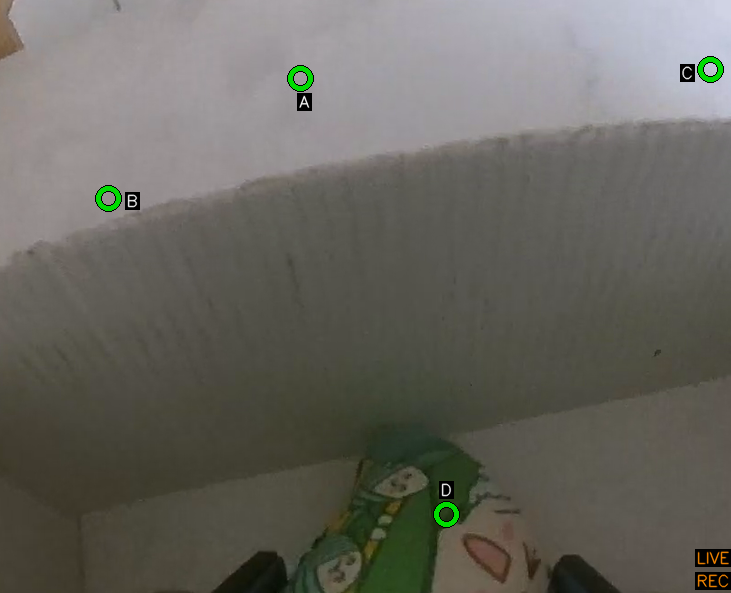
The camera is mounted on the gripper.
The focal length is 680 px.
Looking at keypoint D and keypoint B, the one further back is keypoint B.
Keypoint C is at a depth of 10.8 in.
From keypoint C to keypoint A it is 7.2 in.
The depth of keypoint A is 11.1 in.
